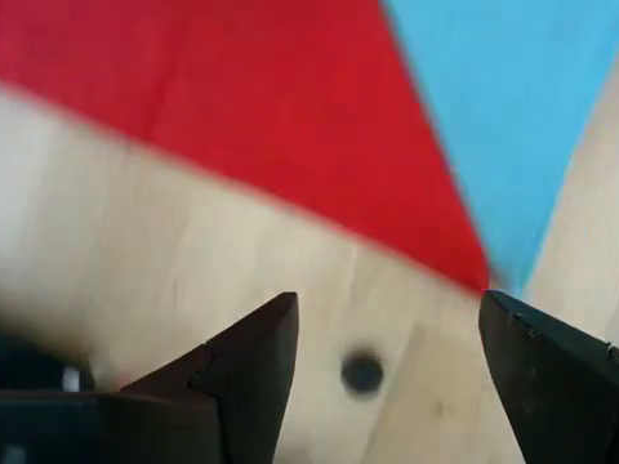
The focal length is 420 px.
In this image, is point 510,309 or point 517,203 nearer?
point 510,309

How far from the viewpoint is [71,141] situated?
0.25 metres

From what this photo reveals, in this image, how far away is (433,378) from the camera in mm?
220

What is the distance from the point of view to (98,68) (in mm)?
250

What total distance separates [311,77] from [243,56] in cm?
4.1

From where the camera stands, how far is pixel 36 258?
0.832 ft

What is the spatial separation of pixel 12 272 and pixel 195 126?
0.14 meters

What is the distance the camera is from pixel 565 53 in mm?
211

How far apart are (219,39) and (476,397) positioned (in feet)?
0.80

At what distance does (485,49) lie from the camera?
0.22m

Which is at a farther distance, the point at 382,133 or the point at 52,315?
the point at 52,315

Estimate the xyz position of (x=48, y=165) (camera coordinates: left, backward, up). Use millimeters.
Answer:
(151, -254, 39)

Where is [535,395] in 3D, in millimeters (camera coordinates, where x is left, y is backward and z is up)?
(-43, -76, -31)

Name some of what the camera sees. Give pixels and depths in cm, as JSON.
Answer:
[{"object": "red cloth", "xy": [221, 116], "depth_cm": 23.8}, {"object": "blue cloth", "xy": [517, 89], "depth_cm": 21.4}]

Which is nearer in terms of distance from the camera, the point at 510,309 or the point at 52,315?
the point at 510,309

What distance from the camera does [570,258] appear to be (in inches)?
8.33

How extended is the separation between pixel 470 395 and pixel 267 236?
5.50 inches

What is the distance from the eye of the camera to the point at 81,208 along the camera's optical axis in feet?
0.82
